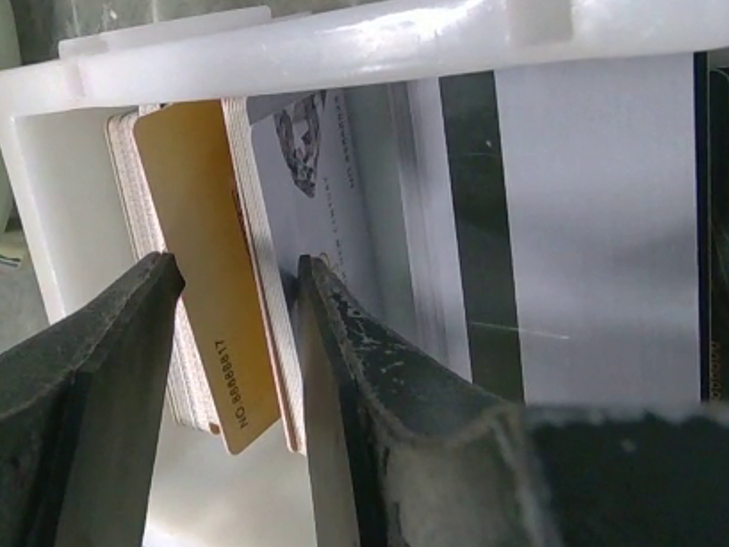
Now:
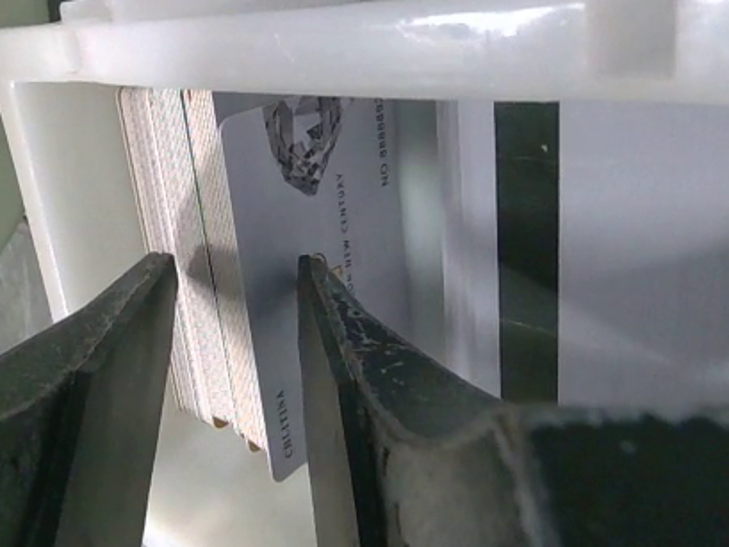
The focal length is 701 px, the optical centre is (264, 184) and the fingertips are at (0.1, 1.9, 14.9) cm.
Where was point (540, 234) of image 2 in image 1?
[492, 221]
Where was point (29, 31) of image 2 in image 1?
[30, 69]
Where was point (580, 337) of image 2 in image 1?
[536, 322]
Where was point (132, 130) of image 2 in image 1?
[121, 153]
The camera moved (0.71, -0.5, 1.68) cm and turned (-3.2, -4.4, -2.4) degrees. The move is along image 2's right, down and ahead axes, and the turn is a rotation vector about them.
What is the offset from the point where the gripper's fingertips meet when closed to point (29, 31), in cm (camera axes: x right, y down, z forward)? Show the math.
Match in image 1: (30, 69)
Lens distortion: small
Without the rotation = (30, 69) rotated by (3.2, 4.4, 2.4) degrees = (92, 23)
Shift in x = 92 - 29 = 63 px
Pixels from centre = 92 - 264 = -172 px
Depth = (focal length · move right - pixels from centre · move ahead) / shift = (701 · 0.71 - (-172) · 1.68) / 63 = (497.71 - (-288.96)) / 63 = 786.67 / 63 = 12.5 cm
Right of the camera = (x - centre x) · depth / focal length = (29 - 264) · 12.5 / 701 = -4.2 cm
Down from the camera = (y - centre y) · depth / focal length = (31 - 184) · 12.5 / 701 = -2.7 cm
From the fingertips = (right, down, depth) - fingertips = (-4.2, -2.7, 12.5) - (0.1, 1.9, 14.9) = (-4.3, -4.6, -2.4) cm
Between the fingers? no
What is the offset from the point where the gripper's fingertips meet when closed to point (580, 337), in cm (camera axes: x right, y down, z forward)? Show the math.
Match in image 1: (536, 322)
Lens distortion: small
Without the rotation = (536, 322) rotated by (3.2, 4.4, 2.4) degrees = (591, 298)
Shift in y = 298 - 337 = -39 px
Pixels from centre = 298 - 184 = 114 px
Depth = (focal length · move down - pixels from centre · move ahead) / shift = (701 · (-0.5) - 114 · 1.68) / (-39) = (-350.5 - 191.52) / (-39) = -542.02 / (-39) = 13.9 cm
Right of the camera = (x - centre x) · depth / focal length = (580 - 264) · 13.9 / 701 = 6.3 cm
Down from the camera = (y - centre y) · depth / focal length = (337 - 184) · 13.9 / 701 = 3.0 cm
From the fingertips = (right, down, depth) - fingertips = (6.3, 3.0, 13.9) - (0.1, 1.9, 14.9) = (6.2, 1.1, -1.0) cm
Between the fingers? no
